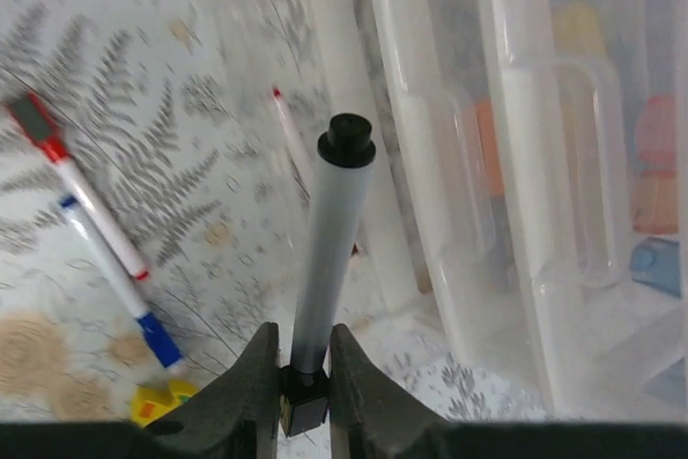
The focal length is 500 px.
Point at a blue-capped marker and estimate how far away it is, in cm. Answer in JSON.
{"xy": [164, 349], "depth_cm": 27.5}
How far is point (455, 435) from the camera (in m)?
0.033
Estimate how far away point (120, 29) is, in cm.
24.5
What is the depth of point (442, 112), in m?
0.234
